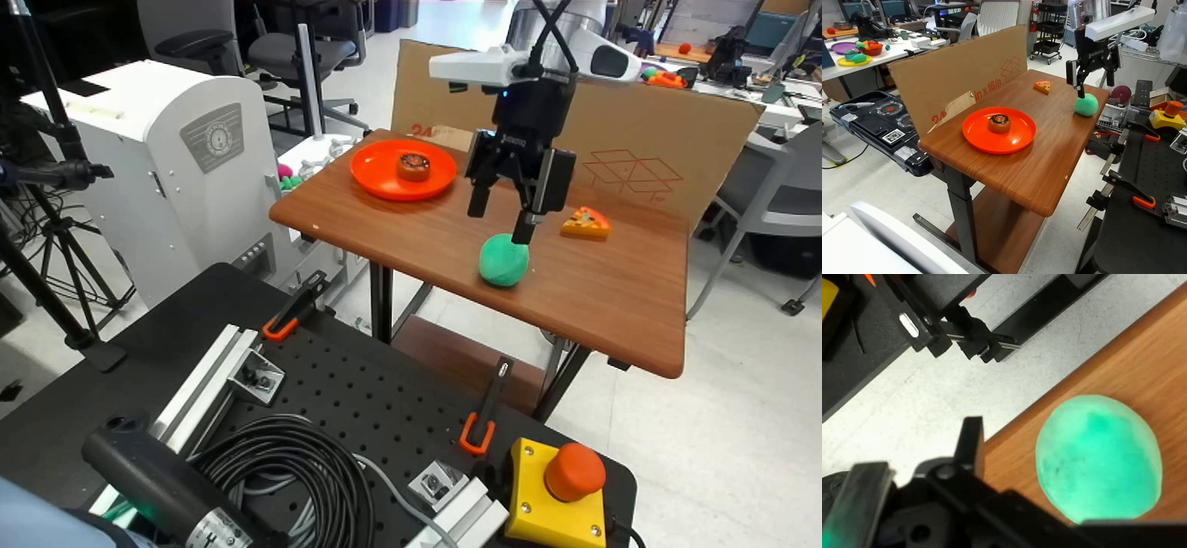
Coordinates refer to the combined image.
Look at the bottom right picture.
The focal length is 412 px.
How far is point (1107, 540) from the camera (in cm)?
8.8
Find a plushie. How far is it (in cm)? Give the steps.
Pixel: (1099, 458)
Endpoints: (1035, 463), (1160, 452)
Span in pixels = sqrt((1160 - 1035)^2 + (463 - 452)^2) = 125 px
Physical span ≈ 6.9 cm
Distance from the camera = focal length * physical span / span in pixels = 412 * 6.9 / 125 = 22.7 cm
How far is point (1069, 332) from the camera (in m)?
1.051
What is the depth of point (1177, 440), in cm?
24.0
